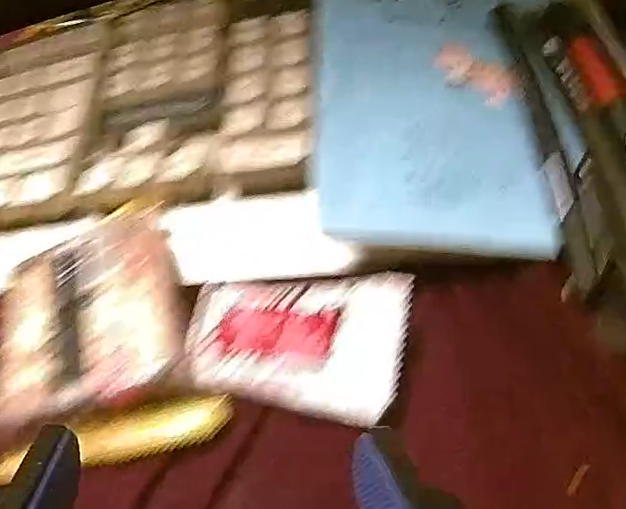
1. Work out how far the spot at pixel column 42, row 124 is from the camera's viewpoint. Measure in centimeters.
That's 25.0 centimeters.
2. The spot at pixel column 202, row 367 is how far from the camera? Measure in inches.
About 6.8 inches from the camera.
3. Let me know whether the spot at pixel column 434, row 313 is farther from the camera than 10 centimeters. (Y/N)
Y
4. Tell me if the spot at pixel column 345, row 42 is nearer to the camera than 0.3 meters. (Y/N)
Y
